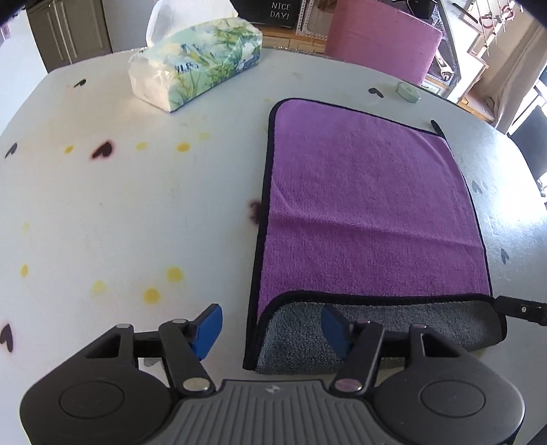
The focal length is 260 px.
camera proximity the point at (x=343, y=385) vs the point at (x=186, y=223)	The point at (x=343, y=385)
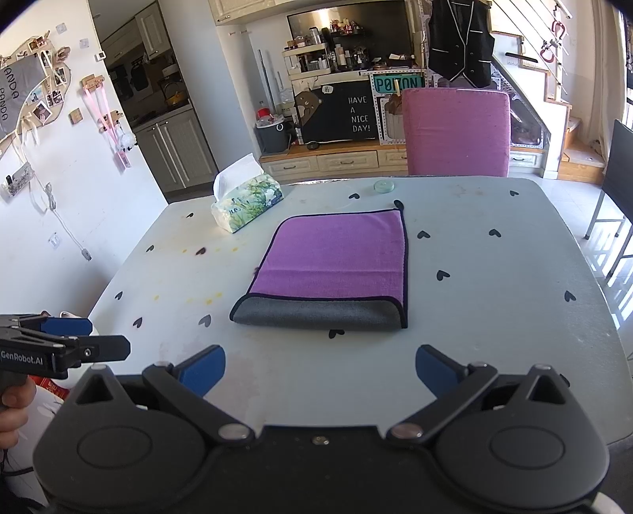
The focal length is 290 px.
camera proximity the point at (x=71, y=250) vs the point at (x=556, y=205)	The point at (x=71, y=250)
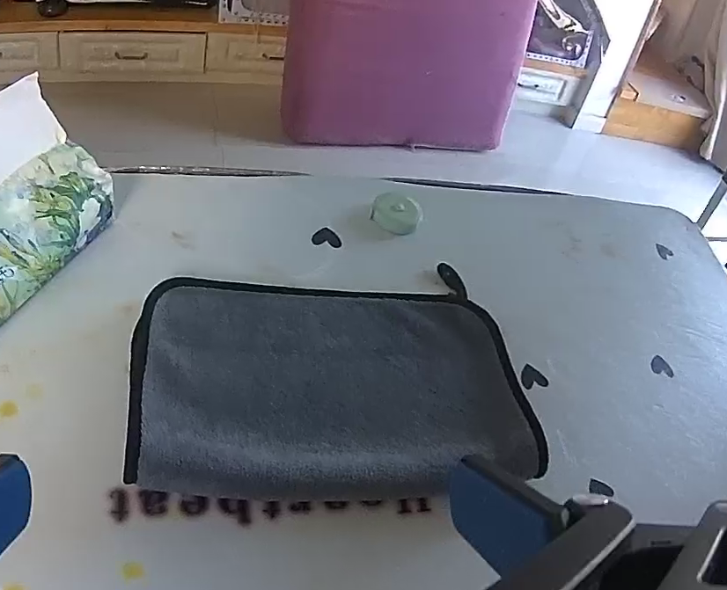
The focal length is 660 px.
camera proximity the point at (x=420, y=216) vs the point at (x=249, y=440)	The point at (x=249, y=440)
